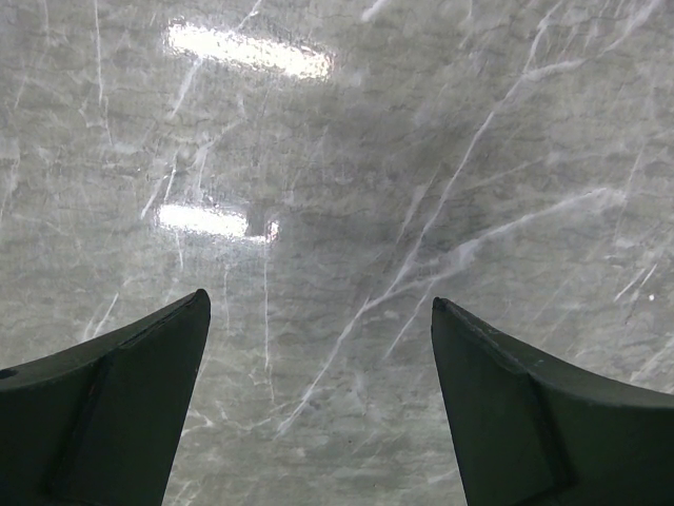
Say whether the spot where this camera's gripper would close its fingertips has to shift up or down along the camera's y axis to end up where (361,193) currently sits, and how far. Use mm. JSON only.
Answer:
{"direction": "up", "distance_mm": 51}

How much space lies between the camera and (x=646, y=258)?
23.7cm

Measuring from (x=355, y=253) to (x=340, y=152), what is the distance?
0.183 ft

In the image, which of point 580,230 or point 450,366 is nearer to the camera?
point 450,366

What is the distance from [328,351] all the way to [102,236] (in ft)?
0.469

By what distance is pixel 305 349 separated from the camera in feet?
0.821

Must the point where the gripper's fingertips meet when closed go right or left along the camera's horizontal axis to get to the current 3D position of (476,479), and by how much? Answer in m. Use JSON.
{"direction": "right", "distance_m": 0.041}

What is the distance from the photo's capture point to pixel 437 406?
268 millimetres

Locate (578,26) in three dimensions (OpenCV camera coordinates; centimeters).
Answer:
(11.6, -10.9, 19.5)

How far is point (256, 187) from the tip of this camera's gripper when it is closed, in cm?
9.3

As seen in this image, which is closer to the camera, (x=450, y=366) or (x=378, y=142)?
(x=450, y=366)

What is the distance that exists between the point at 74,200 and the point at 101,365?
0.550 feet

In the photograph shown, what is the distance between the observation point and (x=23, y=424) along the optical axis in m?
0.063

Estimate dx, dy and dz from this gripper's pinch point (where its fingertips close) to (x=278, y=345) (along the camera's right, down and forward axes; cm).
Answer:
(-2.8, 3.6, 10.0)

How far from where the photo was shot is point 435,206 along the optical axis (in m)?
0.222

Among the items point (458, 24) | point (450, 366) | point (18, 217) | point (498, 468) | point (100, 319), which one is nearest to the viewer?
point (498, 468)

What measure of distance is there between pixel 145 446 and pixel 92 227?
0.158 meters

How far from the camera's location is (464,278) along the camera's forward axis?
9.35 inches

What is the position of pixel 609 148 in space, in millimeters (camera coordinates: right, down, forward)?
(144, -57, 215)

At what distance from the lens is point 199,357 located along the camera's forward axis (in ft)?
0.469

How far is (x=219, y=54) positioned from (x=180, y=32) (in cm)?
2.0

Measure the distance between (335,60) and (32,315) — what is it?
22.2cm

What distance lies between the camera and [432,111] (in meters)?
0.206

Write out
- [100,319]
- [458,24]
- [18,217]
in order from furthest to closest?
1. [100,319]
2. [18,217]
3. [458,24]

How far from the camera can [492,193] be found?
221 mm

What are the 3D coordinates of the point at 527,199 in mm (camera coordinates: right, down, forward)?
(104, -30, 223)

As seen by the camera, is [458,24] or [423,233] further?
[423,233]
